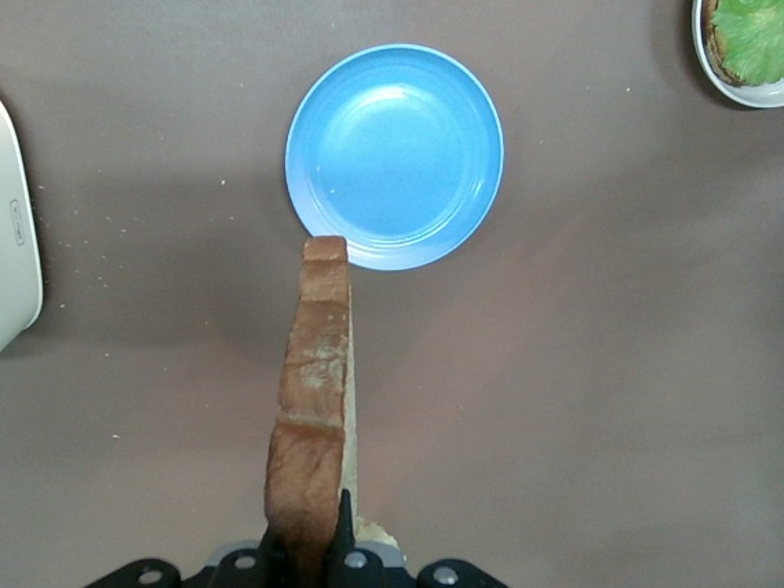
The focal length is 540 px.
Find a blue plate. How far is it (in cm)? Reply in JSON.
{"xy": [393, 153], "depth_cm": 48.9}
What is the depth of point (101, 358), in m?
0.539
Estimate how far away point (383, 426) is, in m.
0.623
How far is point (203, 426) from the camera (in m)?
0.589
